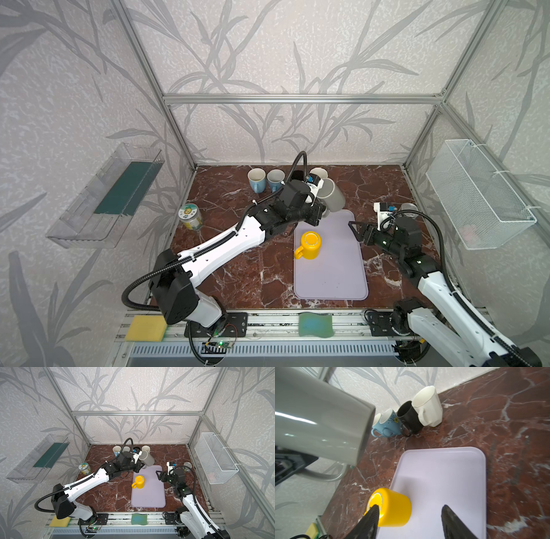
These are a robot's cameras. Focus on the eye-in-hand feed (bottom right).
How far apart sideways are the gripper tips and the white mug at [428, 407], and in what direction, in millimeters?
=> Should be 65 mm to the right.
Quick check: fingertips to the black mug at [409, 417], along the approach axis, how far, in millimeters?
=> Approx. 327 mm.
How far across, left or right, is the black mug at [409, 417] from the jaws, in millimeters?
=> Maybe 7 mm to the right.
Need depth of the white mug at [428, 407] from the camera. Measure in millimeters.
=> It's roughly 301 mm from the lens.
